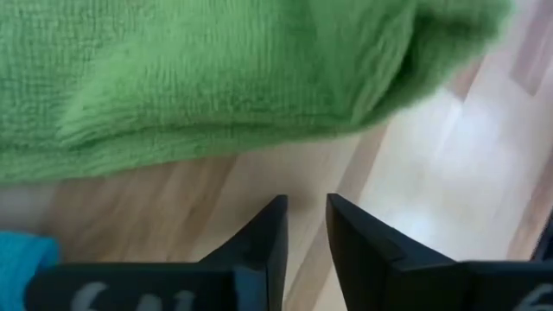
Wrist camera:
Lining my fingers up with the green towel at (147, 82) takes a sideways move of 5.0 cm left.
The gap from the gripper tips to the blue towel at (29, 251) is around 8.6 cm.
